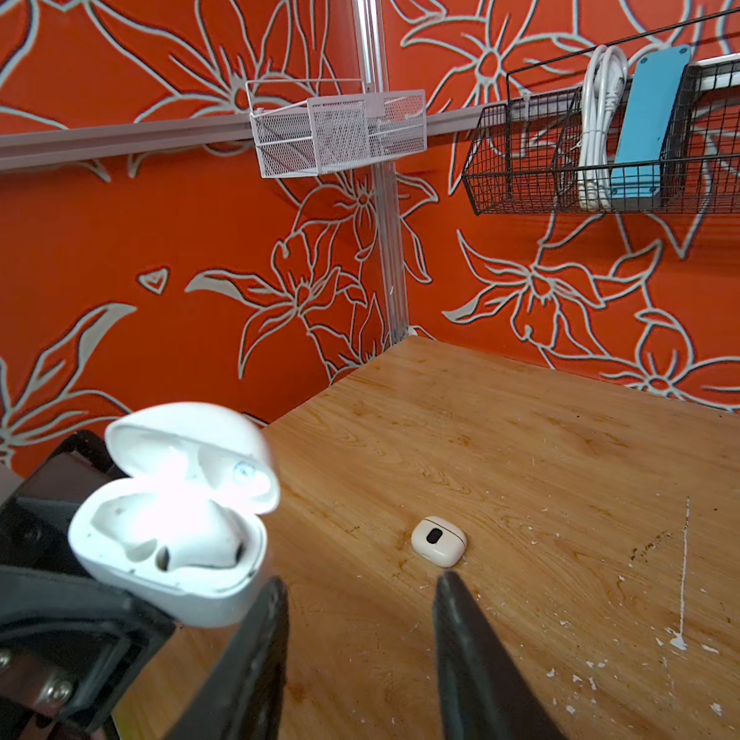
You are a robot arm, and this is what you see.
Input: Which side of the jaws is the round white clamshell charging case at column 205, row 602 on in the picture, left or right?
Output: Left
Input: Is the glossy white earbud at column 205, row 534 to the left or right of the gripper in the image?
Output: Left
